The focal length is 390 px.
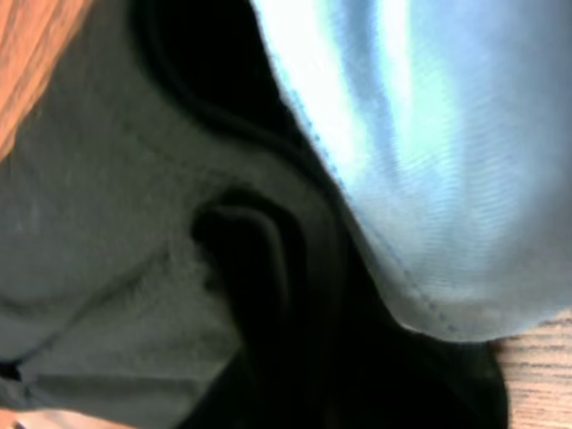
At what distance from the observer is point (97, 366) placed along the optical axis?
0.237m

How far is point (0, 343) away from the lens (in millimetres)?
303

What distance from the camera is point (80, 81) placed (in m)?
0.109

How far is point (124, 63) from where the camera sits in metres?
0.097

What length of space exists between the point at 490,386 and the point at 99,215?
0.449 feet

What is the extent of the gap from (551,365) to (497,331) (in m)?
0.030

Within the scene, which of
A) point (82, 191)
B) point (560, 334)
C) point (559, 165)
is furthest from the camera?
point (82, 191)

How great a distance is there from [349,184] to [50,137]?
0.373 ft

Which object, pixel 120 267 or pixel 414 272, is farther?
pixel 120 267

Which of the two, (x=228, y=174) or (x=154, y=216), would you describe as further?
(x=154, y=216)

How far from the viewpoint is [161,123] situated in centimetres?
10.2

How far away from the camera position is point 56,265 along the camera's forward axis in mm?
185

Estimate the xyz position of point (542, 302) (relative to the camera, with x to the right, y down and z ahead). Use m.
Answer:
(0.044, 0.015, 0.066)

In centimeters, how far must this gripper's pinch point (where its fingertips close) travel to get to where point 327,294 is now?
1.9

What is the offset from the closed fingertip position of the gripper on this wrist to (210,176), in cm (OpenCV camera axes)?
(-2.0, -4.5, 1.0)

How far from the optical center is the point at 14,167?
15.6 cm

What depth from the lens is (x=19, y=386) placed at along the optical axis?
35.4 centimetres

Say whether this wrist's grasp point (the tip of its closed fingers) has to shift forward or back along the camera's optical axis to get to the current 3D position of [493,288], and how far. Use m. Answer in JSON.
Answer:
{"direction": "back", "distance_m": 0.030}

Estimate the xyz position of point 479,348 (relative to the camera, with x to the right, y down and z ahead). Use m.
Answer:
(0.049, 0.034, 0.097)

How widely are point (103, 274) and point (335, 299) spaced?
11.1cm

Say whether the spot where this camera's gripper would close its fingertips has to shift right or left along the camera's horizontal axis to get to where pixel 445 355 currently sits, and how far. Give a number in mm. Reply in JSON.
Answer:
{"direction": "right", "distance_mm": 42}

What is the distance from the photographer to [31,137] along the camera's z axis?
13.7cm

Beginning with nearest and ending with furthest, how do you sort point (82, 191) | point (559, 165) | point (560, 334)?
1. point (559, 165)
2. point (560, 334)
3. point (82, 191)

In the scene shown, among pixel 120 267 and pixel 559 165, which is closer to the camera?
pixel 559 165

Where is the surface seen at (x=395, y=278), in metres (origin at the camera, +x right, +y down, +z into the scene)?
(0.021, 0.012, 0.073)

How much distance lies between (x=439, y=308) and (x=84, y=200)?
4.97 inches

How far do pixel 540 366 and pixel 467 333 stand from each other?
0.110 feet
